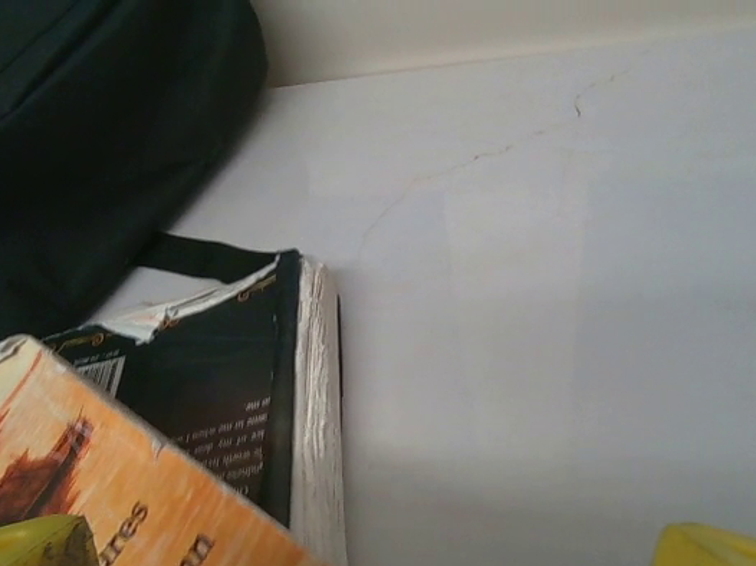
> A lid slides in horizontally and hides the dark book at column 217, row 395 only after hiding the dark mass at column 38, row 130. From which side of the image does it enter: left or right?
left
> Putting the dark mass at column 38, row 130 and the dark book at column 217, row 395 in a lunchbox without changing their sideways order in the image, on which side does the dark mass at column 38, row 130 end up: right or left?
left
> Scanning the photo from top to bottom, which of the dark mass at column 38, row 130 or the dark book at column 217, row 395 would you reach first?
the dark mass
